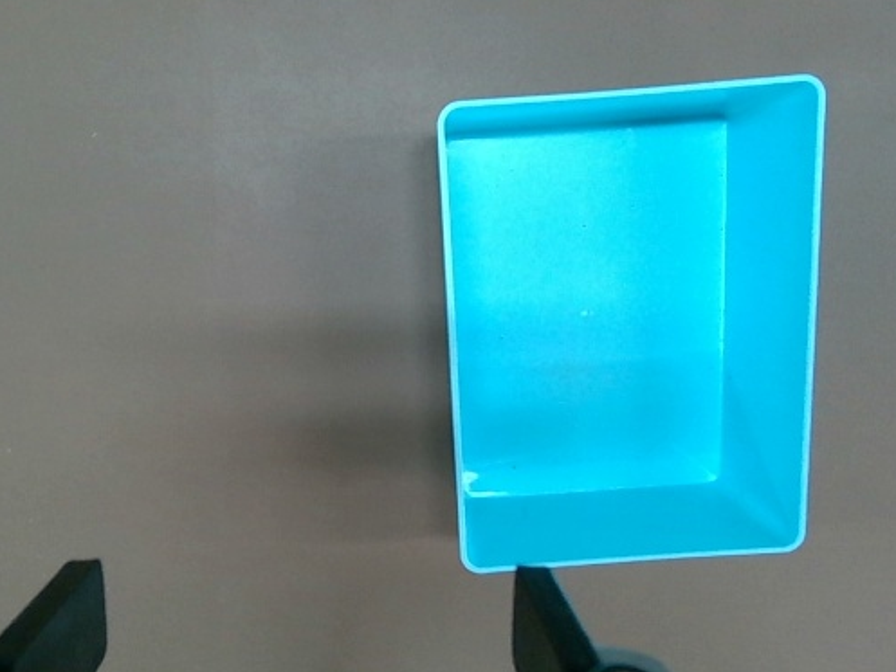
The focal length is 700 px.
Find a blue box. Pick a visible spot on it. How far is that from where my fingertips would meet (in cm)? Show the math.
Where the fingertips would meet: pixel (315, 582), depth ≈ 16.4 cm
Blue box: pixel (631, 231), depth ≈ 54.2 cm
Ahead = object depth − fingertip depth = 54.2 − 16.4 = 37.8 cm
Right of the fingertips ≈ 22.2 cm
Down from the fingertips ≈ -13.6 cm
Distance = √(ahead² + right² + down²) = √(37.8² + 22.2² + (-13.6)²) = 45.9 cm
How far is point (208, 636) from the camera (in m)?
0.61
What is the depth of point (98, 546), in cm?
59.5
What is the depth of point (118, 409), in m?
0.57
